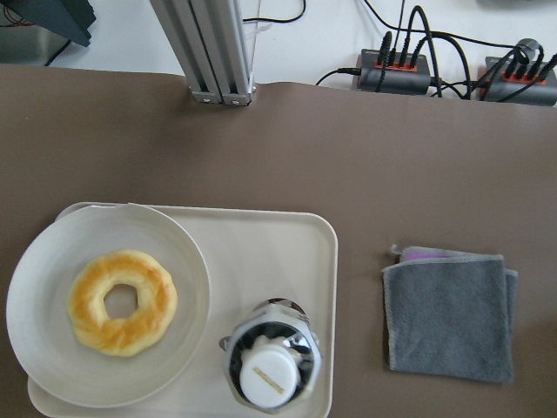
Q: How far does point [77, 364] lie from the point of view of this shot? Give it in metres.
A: 0.406
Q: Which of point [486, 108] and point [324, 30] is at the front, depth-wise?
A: point [486, 108]
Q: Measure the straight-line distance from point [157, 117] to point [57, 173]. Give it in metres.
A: 0.128
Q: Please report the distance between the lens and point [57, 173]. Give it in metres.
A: 0.454
